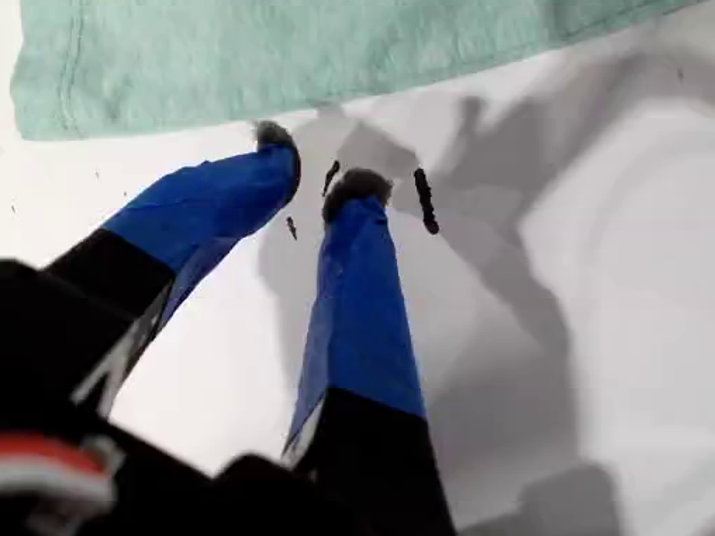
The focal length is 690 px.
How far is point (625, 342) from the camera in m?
0.164

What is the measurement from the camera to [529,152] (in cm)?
16.2

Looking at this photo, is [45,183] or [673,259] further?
[45,183]

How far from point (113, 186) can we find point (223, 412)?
0.256ft

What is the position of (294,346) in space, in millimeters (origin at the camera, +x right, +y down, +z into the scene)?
(-19, 23, 204)

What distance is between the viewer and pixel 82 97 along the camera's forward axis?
19.0cm

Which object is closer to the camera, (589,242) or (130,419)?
(589,242)

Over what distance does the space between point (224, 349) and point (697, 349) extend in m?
0.129

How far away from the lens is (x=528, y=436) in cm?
18.1

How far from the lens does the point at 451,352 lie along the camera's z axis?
18.4 centimetres

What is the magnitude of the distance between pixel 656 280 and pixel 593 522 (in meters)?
0.066

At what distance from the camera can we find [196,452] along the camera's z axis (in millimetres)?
226

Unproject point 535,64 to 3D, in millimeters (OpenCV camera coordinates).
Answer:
(40, -46, 155)

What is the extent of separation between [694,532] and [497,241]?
0.083 m

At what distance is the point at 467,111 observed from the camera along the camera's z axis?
165 mm

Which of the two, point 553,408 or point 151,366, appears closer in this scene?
point 553,408

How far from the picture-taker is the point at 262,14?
0.172 metres

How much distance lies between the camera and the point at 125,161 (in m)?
0.200

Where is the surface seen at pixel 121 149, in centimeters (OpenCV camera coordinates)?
(-6.9, -3.5, 20.0)

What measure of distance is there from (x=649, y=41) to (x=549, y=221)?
0.043 metres

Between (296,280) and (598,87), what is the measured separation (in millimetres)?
94
